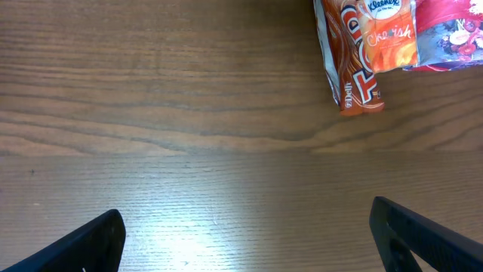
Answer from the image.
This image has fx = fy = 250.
[request] Relative to my fingertips, how far to the side is the orange-red packet @ (385, 15)? No need to be exact. Tell me briefly.
[reply] From here, 14 cm right.
[request] Along the line the hand is pointing, how far ahead of the fingertips does the orange-red packet @ (385, 15) lie? No need to be exact. Tell me briefly.
[reply] Close to 19 cm.
